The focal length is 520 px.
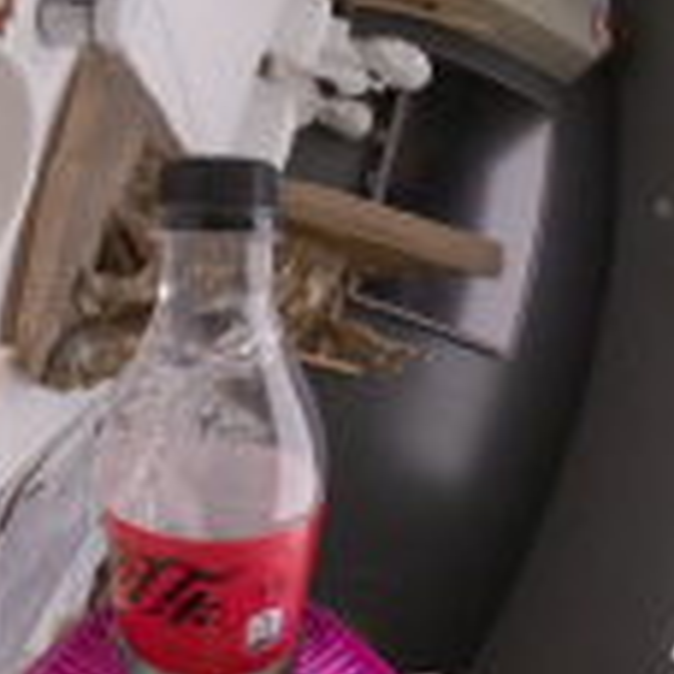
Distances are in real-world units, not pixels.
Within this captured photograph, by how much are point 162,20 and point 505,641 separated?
3134 millimetres

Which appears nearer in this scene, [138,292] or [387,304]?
[138,292]

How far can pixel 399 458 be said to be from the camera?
252.6 centimetres

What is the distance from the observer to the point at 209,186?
0.091 metres

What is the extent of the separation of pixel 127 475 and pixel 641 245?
3.086 meters

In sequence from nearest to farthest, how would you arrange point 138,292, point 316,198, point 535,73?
point 138,292 < point 316,198 < point 535,73

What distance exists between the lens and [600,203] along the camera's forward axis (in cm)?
271.5

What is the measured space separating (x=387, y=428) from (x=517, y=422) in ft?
2.433

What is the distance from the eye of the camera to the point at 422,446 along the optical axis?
254.5 centimetres

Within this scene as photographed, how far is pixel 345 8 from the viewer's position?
7.711 feet

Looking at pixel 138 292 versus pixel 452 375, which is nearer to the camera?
pixel 138 292

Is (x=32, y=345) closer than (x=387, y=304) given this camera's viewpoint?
Yes

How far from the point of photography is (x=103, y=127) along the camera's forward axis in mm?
323

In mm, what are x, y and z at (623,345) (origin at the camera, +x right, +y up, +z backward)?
(1606, 10, -2516)

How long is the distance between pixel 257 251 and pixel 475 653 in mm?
3327

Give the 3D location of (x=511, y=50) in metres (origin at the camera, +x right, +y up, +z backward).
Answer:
(1.125, 1.689, -2.546)

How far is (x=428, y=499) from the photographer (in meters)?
2.559

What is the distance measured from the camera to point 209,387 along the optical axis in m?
0.092

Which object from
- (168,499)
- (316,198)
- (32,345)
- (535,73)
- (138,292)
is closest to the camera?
(168,499)

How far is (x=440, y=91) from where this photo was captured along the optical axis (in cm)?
244.8

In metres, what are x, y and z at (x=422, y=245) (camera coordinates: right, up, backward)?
(0.083, 0.086, -0.478)

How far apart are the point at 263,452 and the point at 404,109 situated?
262.8 cm

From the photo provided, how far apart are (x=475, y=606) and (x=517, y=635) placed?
1.072 feet
